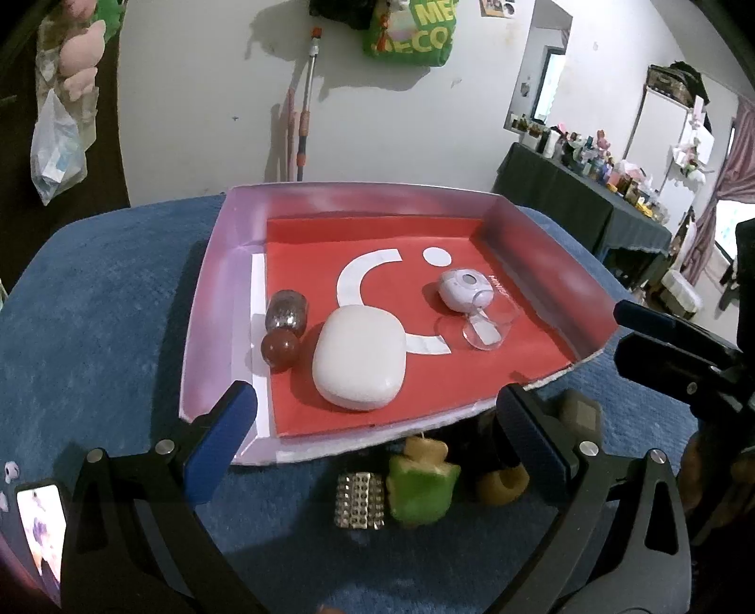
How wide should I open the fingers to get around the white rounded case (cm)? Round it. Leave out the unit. 6
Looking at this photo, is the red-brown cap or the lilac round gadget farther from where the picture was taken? lilac round gadget
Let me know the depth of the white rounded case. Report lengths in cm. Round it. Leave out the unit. 17
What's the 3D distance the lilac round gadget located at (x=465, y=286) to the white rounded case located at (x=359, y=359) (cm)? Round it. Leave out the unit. 13
